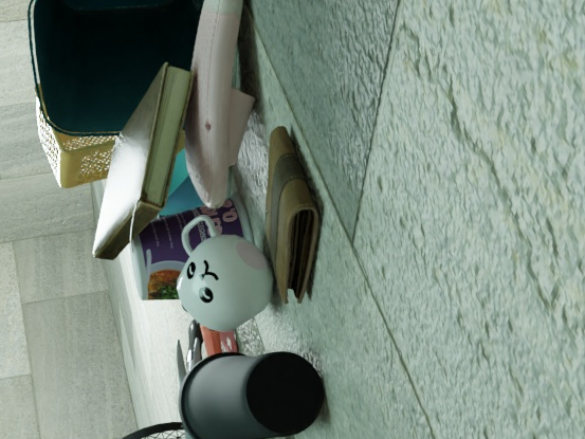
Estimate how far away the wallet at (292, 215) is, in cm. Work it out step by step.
Edge pixels: (289, 133), (281, 303)
Physical size ≈ 14.4 cm
Size in pixels = sqrt((289 - 281)^2 + (303 - 133)^2) = 170 px
Focal length ≈ 970 px
Depth = focal length * physical size / size in pixels = 970 * 14.4 / 170 = 82.2 cm
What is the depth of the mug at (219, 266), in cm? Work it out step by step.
Edge pixels: (211, 218), (212, 330)
Physical size ≈ 11.2 cm
Size in pixels = sqrt((212 - 211)^2 + (330 - 218)^2) = 112 px
Depth = focal length * physical size / size in pixels = 970 * 11.2 / 112 = 97.0 cm
